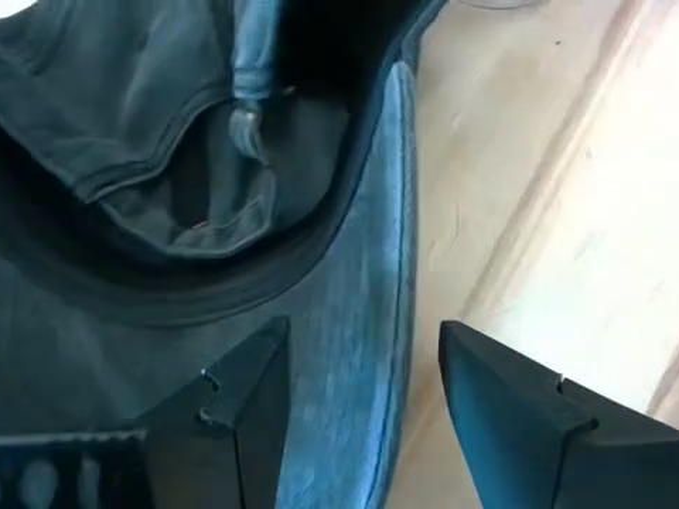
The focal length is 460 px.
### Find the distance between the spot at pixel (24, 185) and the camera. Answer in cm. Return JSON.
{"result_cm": 16}

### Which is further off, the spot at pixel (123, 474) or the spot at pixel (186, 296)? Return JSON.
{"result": "spot at pixel (186, 296)"}

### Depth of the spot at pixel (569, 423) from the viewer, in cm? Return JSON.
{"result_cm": 6}

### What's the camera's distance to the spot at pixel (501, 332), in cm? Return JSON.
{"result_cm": 15}

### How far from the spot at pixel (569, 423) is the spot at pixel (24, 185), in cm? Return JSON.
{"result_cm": 18}

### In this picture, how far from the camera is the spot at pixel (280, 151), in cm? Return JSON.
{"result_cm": 16}

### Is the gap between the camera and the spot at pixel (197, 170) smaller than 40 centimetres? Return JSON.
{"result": true}

